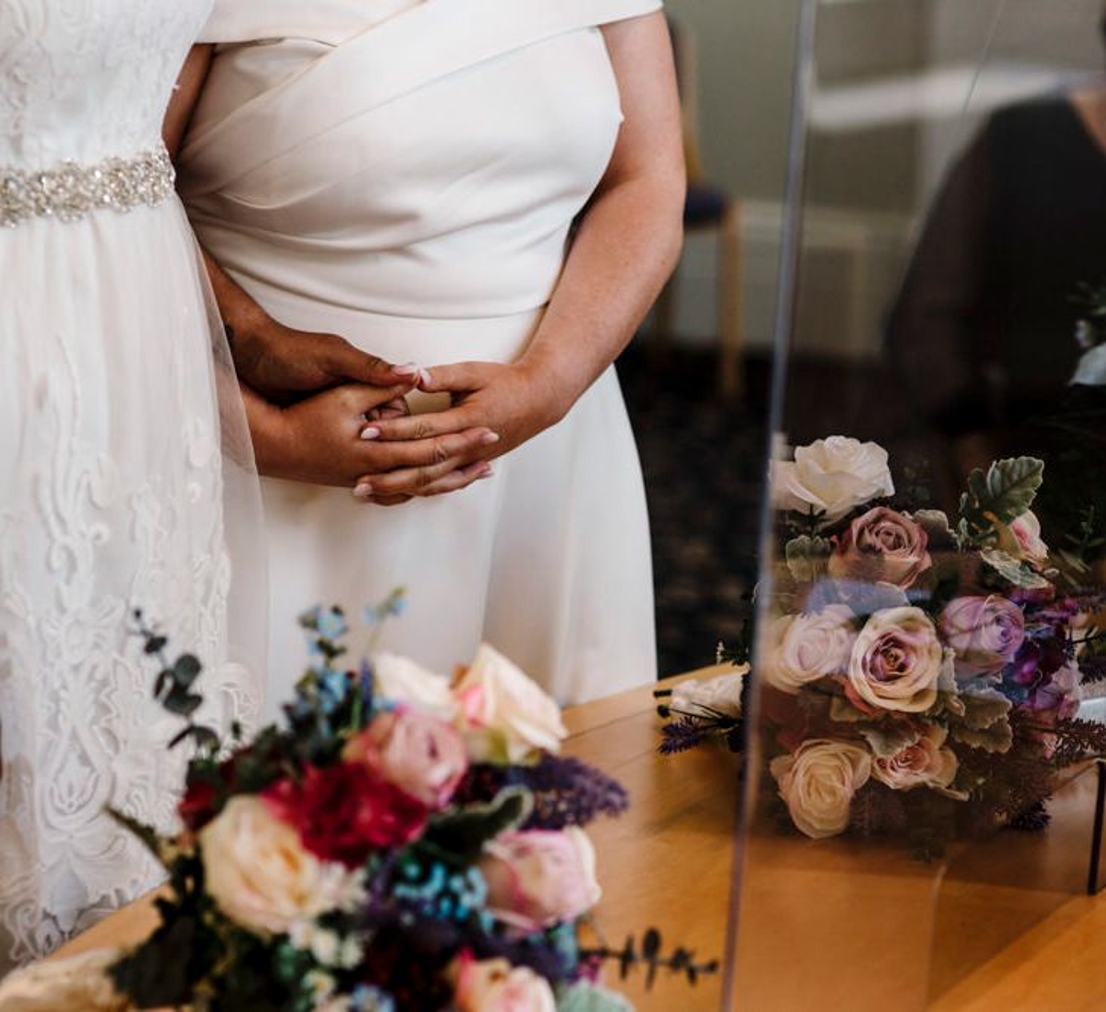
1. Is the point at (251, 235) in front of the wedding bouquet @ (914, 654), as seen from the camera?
Nope
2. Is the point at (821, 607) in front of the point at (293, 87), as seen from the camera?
Yep
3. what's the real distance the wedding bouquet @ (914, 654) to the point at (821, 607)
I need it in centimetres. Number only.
10
